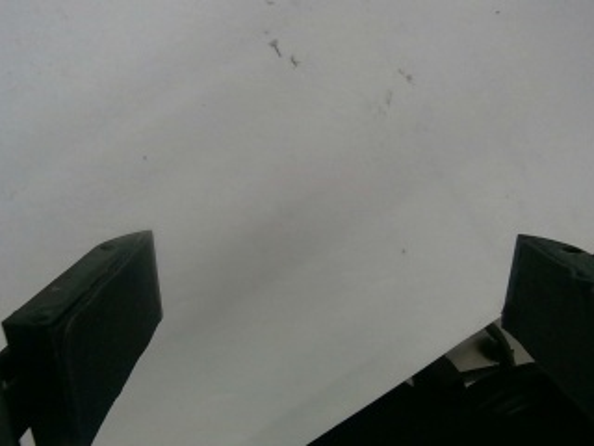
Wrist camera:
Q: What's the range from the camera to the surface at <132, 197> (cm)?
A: About 17.6 cm.
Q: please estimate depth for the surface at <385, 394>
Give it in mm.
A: About 202 mm.
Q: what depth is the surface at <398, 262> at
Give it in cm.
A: About 19.1 cm.
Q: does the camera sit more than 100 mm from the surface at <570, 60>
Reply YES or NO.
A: YES.
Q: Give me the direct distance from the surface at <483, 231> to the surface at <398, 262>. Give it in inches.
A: About 1.8 in.
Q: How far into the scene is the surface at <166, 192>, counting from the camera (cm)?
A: About 17.7 cm.
